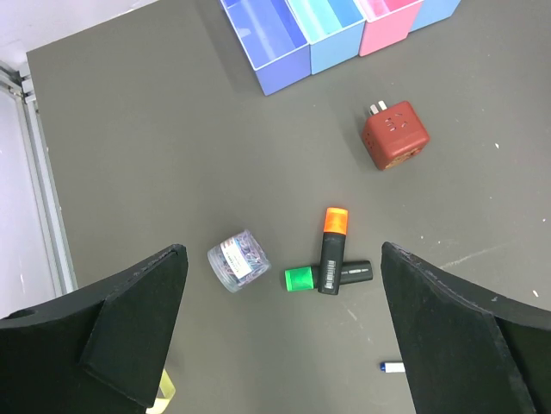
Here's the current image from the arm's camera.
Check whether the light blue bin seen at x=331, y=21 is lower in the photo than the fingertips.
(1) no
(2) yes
1
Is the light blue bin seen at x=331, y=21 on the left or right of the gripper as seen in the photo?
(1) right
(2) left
1
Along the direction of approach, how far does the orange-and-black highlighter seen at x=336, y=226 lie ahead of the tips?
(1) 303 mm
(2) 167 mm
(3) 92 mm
2
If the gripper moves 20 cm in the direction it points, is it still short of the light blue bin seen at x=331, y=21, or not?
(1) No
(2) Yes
2
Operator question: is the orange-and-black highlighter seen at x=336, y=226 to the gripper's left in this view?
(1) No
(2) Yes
1
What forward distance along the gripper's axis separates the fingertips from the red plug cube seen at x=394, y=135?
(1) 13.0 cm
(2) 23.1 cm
2
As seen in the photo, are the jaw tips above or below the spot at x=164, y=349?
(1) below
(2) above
2
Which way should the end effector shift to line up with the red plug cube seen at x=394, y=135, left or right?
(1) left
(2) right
2
